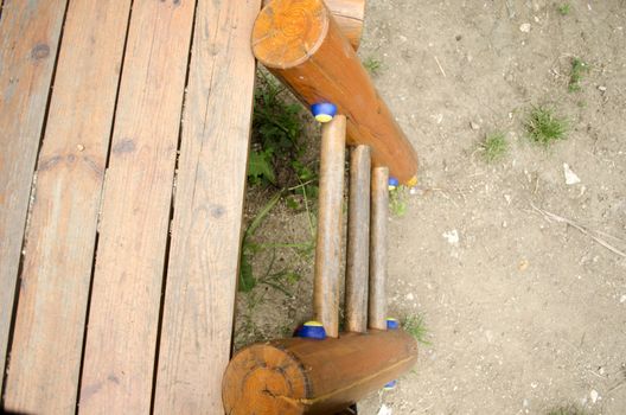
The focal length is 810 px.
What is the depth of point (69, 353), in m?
1.478
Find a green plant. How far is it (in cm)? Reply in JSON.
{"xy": [545, 126], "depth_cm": 229.0}
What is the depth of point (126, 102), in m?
1.563
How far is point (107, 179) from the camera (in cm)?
153.3
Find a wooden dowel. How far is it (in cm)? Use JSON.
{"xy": [330, 227], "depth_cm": 166.2}
